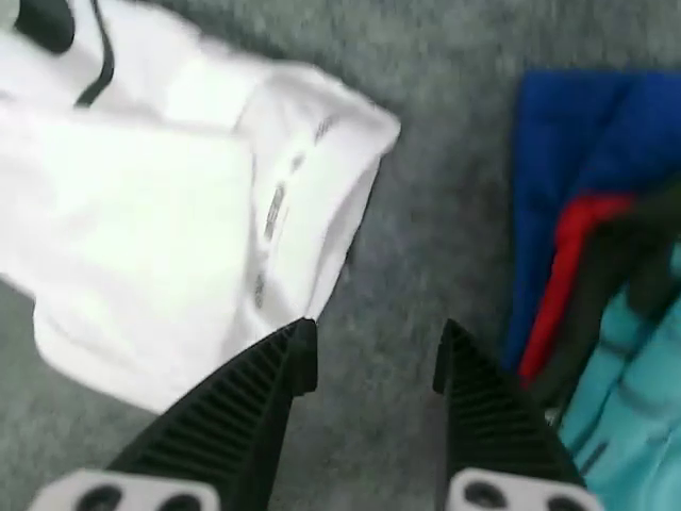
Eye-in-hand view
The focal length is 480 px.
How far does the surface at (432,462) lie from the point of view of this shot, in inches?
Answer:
about 9.7 inches
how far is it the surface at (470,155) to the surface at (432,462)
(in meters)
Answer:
about 0.155 meters
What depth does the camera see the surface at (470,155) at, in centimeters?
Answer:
about 21.7 centimeters
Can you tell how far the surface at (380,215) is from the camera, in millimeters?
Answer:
about 219 millimeters
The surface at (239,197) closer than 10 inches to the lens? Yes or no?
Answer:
yes
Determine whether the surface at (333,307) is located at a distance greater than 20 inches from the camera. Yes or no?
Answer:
no
